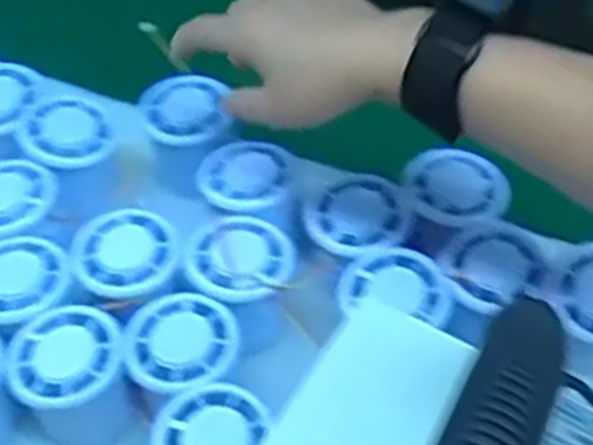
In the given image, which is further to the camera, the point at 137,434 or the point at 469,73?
the point at 137,434

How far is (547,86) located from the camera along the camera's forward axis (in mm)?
369

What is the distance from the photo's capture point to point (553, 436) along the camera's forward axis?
0.402 meters

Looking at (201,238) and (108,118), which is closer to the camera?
(201,238)

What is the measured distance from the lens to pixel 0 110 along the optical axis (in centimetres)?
60.1

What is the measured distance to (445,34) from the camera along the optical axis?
39.1 centimetres

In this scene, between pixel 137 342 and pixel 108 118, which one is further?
pixel 108 118

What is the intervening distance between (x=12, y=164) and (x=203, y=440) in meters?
0.208

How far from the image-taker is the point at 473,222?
0.528 meters

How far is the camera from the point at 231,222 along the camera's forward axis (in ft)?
1.754

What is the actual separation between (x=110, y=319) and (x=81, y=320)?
1.5 centimetres

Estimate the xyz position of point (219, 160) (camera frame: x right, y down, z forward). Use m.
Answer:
(-0.044, -0.036, 0.561)

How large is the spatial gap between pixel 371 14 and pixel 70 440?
10.65 inches

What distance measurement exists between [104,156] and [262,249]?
119mm

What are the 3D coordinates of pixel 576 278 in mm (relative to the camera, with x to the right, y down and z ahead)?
(147, 30, 506)

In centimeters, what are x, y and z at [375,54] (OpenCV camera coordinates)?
(3.4, -7.2, 41.3)

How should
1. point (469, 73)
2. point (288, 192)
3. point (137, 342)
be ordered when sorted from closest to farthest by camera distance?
point (469, 73)
point (137, 342)
point (288, 192)

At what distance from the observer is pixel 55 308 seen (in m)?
0.508

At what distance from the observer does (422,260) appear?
515 millimetres

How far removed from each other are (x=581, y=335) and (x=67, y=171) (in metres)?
0.300

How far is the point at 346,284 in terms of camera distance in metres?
0.513

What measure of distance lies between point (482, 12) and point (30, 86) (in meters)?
0.329

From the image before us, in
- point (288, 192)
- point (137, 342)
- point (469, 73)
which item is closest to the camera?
point (469, 73)
